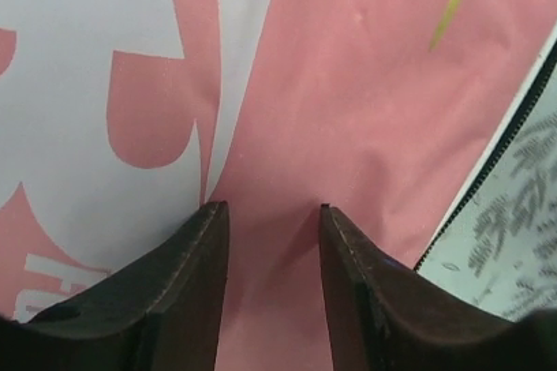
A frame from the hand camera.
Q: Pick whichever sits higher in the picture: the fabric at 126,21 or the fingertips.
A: the fabric at 126,21
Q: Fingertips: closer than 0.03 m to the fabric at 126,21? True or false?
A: false
